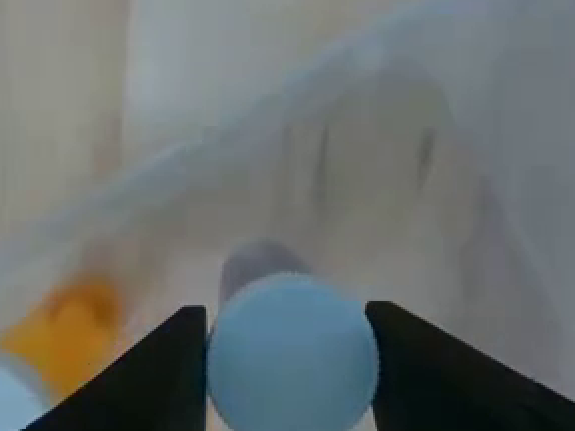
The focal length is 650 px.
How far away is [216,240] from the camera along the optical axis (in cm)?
17.9

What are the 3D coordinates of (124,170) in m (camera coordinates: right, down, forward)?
(-0.045, -0.012, 0.175)

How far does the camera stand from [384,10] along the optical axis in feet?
0.551

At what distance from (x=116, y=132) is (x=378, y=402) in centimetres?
10.9

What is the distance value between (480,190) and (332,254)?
43 millimetres

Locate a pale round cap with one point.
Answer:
(292, 360)

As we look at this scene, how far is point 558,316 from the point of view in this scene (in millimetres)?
185

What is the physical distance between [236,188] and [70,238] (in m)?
0.049

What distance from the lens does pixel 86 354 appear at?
0.151m

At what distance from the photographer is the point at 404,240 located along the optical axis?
180 millimetres

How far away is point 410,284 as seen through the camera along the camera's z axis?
18.3 centimetres

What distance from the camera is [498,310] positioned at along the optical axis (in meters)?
0.185

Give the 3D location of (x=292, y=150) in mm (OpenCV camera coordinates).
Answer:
(1, -17, 175)

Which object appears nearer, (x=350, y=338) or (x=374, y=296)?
(x=350, y=338)

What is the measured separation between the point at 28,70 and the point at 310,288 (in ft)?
0.380

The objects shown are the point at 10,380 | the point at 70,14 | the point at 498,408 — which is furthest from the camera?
the point at 70,14

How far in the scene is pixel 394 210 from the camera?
17.8cm

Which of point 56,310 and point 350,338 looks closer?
point 350,338
